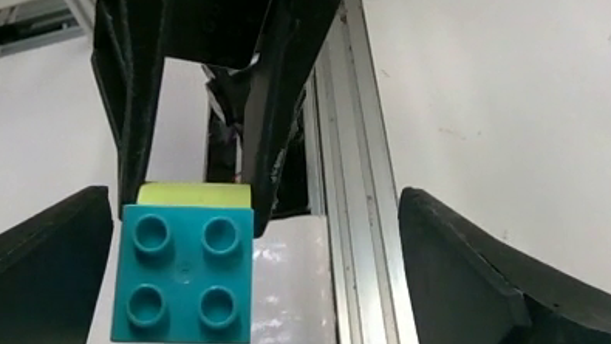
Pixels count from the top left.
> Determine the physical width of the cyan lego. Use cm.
about 3.0 centimeters
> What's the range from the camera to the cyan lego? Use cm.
about 14.0 centimeters
